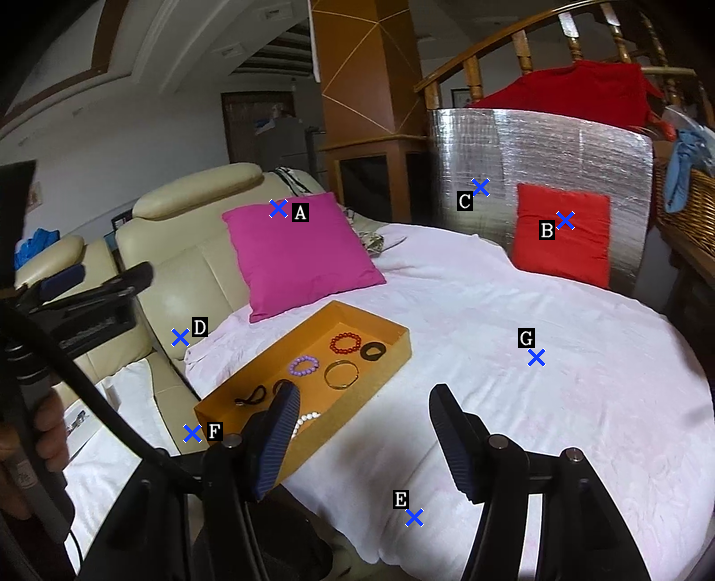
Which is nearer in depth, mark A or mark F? Mark F
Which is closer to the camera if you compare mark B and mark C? Mark B
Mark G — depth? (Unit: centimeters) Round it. About 44 cm
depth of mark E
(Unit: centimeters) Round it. About 28 cm
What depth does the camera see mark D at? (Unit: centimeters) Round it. About 65 cm
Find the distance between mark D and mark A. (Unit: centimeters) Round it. About 48 cm
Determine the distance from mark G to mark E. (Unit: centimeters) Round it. About 36 cm
